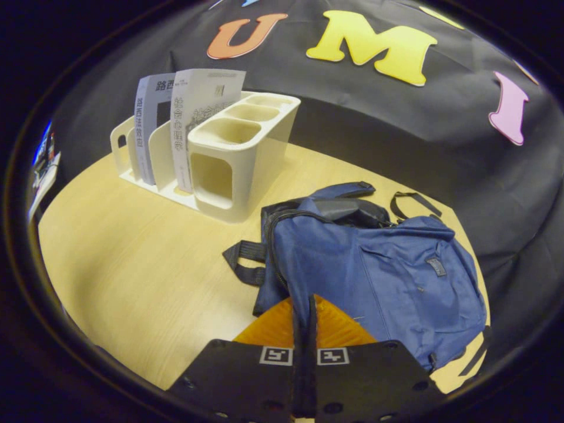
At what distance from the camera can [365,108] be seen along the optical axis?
0.469 metres

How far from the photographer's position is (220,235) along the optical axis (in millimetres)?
318

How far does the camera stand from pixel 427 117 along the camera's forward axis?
38.3 centimetres

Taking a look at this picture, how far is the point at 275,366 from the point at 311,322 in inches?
1.91

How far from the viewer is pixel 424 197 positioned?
0.559 m

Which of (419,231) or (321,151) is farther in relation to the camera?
(321,151)

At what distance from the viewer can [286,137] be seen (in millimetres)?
398

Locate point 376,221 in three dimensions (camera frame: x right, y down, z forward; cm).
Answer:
(17.6, 1.8, 33.0)

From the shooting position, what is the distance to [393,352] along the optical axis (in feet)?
0.160

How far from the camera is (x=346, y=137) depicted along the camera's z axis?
562mm

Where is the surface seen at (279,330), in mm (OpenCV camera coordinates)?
(-3, 71, 85)

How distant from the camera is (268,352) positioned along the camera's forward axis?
0.199 feet

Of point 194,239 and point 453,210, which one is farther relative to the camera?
point 453,210

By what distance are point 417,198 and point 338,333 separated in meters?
0.625

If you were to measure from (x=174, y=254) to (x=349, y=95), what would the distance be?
634mm

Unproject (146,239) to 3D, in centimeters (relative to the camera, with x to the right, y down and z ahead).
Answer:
(-25.5, 4.9, 29.1)

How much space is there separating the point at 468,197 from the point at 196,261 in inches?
33.06

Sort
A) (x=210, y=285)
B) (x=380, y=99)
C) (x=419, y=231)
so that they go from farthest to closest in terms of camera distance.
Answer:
(x=380, y=99) → (x=419, y=231) → (x=210, y=285)

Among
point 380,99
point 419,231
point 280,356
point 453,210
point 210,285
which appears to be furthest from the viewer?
point 453,210

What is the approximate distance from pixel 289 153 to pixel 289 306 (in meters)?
0.565

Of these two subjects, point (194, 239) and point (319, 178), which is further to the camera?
point (319, 178)

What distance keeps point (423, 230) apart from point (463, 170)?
15.83 inches

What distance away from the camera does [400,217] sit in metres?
0.435
